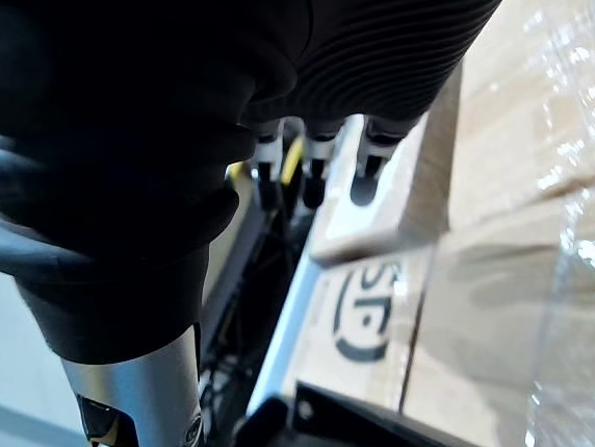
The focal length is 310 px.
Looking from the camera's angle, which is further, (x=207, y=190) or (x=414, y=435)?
(x=414, y=435)

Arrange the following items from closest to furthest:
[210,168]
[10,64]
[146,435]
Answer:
[10,64]
[210,168]
[146,435]

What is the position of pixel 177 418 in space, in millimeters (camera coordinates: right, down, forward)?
(-34, 54, 84)

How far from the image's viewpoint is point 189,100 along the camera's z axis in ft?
0.17

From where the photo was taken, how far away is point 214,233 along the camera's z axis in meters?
0.06

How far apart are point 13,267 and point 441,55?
0.290 feet

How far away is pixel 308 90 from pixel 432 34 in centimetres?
2.7

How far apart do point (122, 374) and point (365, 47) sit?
0.09 metres

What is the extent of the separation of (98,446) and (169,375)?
0.03m

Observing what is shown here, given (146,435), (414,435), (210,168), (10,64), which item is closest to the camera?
(10,64)

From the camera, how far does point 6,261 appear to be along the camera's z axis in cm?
4.8

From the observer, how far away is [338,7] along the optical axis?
0.06 meters

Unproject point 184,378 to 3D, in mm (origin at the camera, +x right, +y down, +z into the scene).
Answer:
(-30, 42, 81)

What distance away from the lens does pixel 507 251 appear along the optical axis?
14.6 centimetres

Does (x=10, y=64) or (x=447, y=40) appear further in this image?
(x=447, y=40)

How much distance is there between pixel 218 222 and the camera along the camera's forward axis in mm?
64

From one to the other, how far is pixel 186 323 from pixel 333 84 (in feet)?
0.21

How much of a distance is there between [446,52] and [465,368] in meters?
0.13

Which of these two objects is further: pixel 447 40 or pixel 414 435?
pixel 414 435

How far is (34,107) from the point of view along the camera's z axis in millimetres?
40

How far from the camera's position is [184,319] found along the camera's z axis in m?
0.07

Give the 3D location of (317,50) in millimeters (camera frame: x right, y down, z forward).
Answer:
(4, -34, 63)

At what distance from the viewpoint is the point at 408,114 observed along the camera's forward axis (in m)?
0.09
